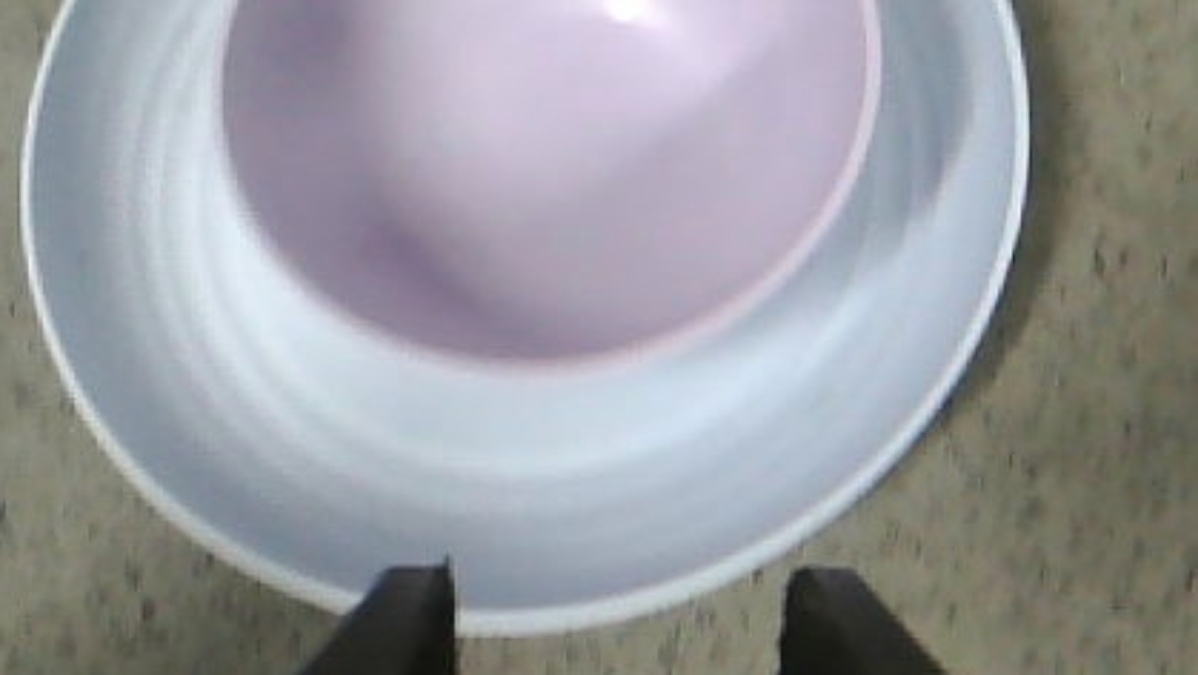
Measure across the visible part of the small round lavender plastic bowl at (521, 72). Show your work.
True span ≈ 12.9 cm
Opposite edges: (221, 72), (879, 72)
Span in pixels = 879 - 221 = 658 px
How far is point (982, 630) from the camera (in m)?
0.285
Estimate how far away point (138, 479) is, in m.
0.288
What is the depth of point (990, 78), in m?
0.292
